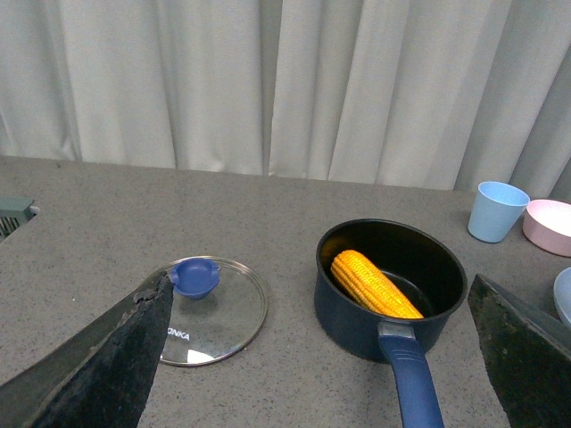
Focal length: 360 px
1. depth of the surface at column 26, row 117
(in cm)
69.9 cm
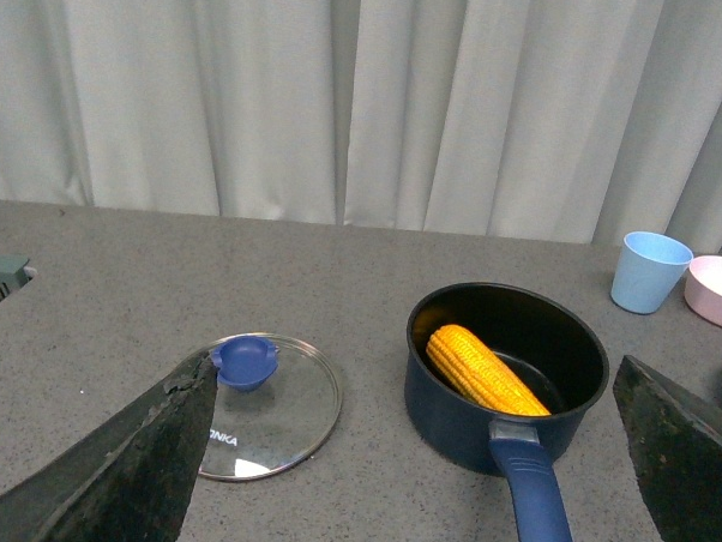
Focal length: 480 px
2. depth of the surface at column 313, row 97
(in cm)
64.1 cm
